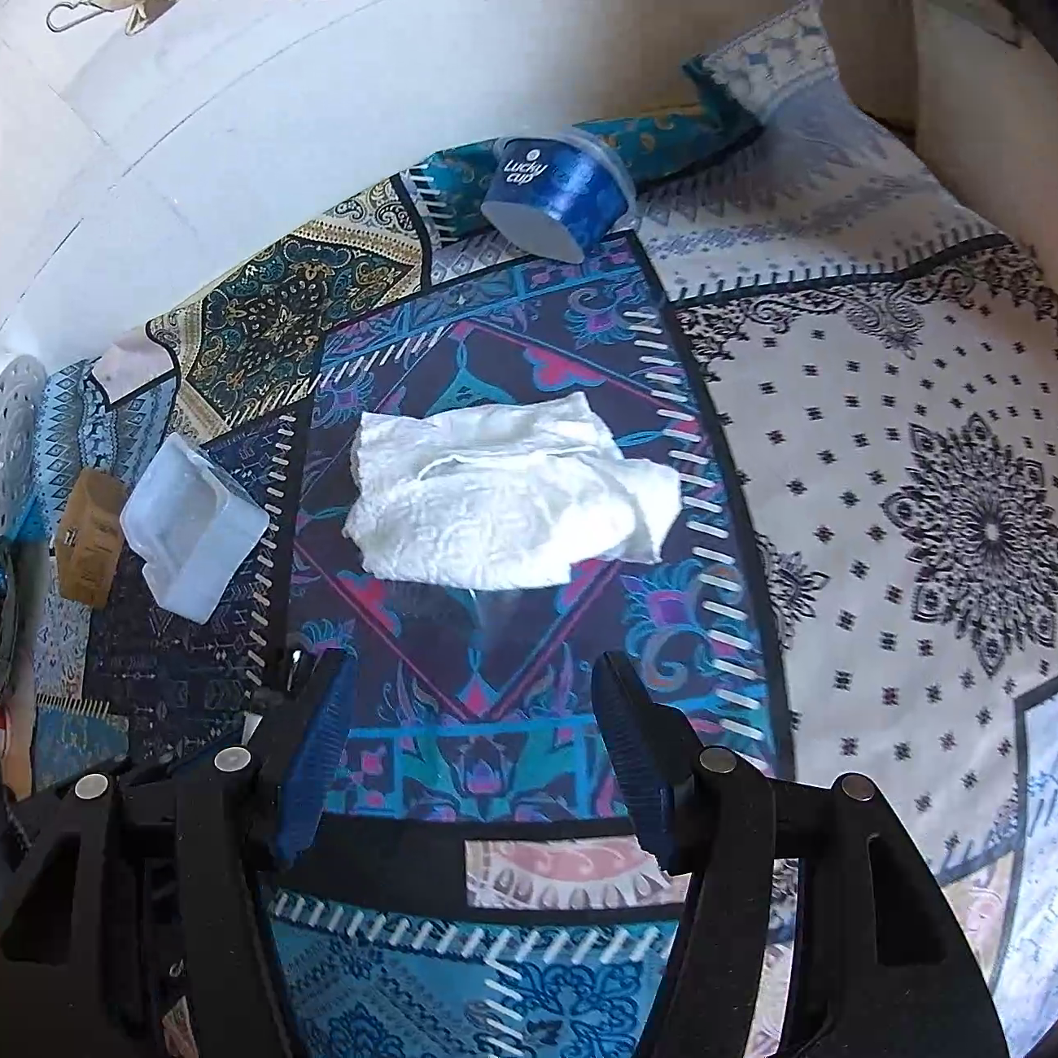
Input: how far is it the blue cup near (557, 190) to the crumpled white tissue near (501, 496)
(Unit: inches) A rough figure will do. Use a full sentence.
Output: Measured point to point, the blue cup and the crumpled white tissue are 6 inches apart.
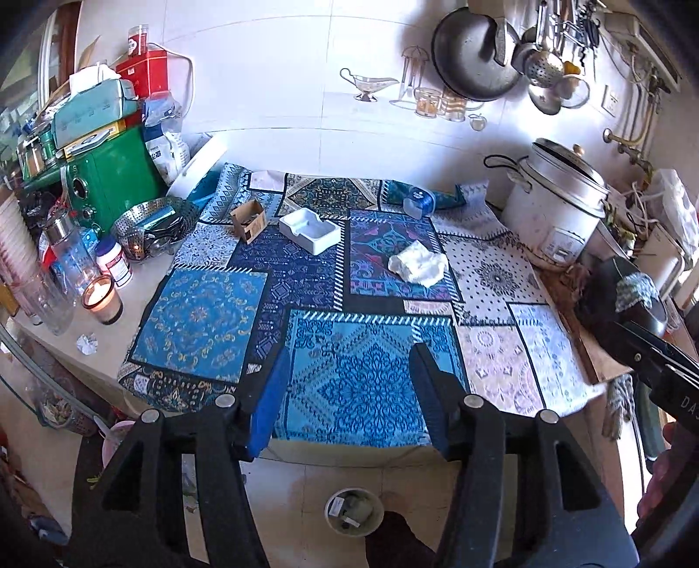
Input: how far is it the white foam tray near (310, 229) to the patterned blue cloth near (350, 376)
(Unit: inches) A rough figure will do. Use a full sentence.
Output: Measured point to point, the white foam tray and the patterned blue cloth are 12 inches apart.
